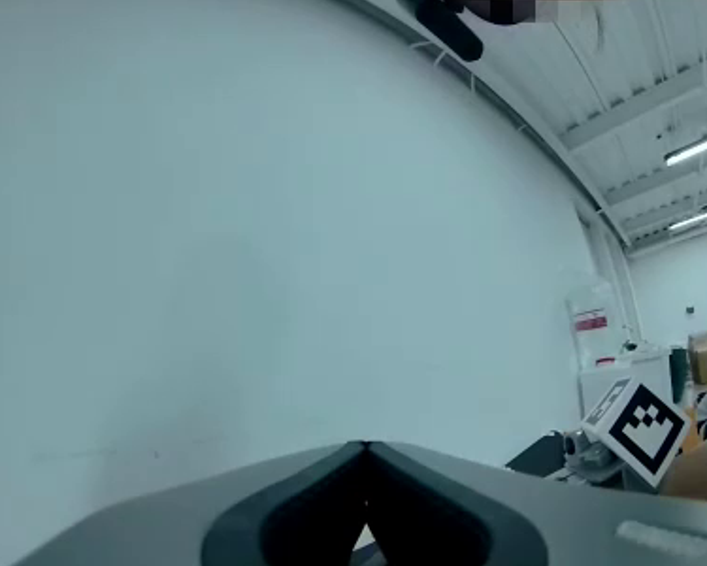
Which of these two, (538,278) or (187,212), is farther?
(538,278)

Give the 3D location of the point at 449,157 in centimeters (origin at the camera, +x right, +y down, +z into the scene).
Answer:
(39.6, -52.9, 112.1)

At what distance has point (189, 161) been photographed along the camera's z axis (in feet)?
1.802

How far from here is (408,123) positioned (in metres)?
1.038

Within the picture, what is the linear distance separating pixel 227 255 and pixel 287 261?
0.125 meters

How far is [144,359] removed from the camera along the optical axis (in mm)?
399

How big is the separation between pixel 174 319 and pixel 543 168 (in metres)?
2.597

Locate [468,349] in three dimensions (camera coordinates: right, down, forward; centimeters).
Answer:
(35.0, 20.0, 81.2)

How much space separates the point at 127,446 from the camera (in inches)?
13.23

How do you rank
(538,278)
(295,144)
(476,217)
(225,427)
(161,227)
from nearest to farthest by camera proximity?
(225,427) → (161,227) → (295,144) → (476,217) → (538,278)

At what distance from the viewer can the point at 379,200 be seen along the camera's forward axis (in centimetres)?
80.5

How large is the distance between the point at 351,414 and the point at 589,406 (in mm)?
1390

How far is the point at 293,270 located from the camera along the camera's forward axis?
59.8 cm

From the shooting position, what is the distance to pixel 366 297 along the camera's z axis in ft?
2.216

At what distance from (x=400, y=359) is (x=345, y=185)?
475mm

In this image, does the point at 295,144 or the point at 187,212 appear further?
the point at 295,144

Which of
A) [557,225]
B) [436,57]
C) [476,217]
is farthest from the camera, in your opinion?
[557,225]

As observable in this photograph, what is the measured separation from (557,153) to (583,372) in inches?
77.49

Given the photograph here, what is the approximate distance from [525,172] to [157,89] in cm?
192.4

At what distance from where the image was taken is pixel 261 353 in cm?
50.8

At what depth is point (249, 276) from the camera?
1.791ft

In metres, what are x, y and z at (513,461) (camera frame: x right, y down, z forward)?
(0.521, 0.568, 0.741)

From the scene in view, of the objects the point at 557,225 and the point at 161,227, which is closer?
the point at 161,227
